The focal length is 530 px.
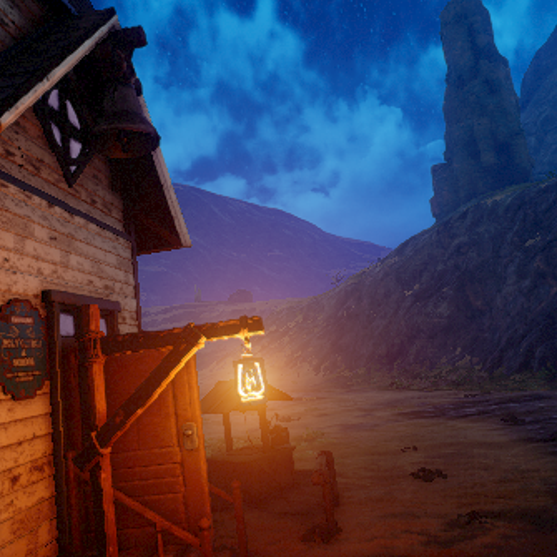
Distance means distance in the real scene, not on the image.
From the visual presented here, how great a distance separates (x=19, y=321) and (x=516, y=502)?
7753mm

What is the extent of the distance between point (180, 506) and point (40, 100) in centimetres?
523

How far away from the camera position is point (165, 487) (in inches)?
227

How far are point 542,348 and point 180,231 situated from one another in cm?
2366

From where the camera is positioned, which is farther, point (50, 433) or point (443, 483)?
point (443, 483)

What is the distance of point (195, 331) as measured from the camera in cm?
444

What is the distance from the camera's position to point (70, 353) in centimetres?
607

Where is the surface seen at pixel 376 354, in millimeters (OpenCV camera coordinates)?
(7478, 5783, 41429)

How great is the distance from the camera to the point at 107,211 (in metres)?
8.26

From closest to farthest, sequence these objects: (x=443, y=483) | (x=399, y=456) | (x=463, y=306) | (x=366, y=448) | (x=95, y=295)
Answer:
(x=95, y=295) → (x=443, y=483) → (x=399, y=456) → (x=366, y=448) → (x=463, y=306)

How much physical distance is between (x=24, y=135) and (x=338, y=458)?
1059 cm

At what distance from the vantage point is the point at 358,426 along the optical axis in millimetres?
18580

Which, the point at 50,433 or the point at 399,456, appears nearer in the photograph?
the point at 50,433

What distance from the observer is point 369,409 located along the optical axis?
74.8 ft

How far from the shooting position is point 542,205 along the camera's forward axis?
4046cm

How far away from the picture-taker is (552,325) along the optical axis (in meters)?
28.4

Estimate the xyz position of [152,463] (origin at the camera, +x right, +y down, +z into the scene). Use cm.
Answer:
(-137, 198, 581)

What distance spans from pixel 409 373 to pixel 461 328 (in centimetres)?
484

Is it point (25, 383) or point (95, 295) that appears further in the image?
point (95, 295)

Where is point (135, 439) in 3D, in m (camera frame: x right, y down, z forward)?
(-1.57, 1.75, 5.86)

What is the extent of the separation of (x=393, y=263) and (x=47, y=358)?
48471 millimetres

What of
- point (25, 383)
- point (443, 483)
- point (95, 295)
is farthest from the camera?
point (443, 483)

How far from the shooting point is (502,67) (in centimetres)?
6306
